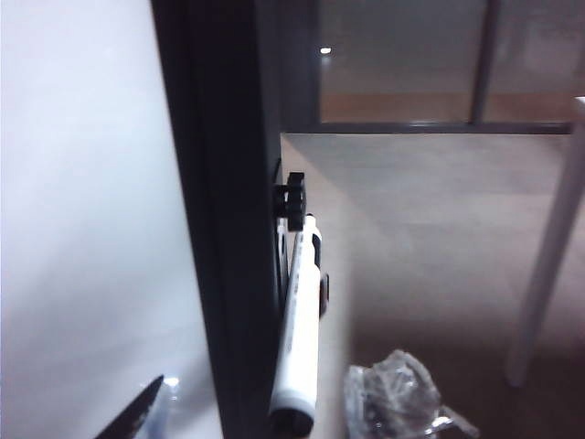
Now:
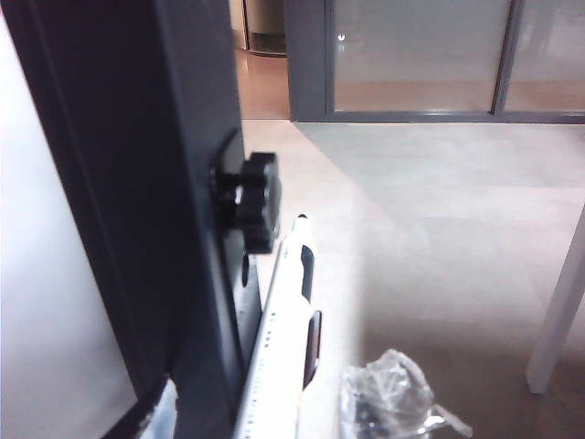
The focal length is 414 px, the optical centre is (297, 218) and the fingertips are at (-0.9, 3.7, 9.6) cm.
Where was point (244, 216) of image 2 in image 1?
[290, 208]
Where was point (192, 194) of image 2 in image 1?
[268, 194]
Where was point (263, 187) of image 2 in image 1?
[300, 192]
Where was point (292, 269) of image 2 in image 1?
[307, 248]
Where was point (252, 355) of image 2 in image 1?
[286, 299]
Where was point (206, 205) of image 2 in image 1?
[271, 201]
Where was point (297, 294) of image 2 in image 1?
[312, 263]
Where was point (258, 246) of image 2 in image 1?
[299, 225]
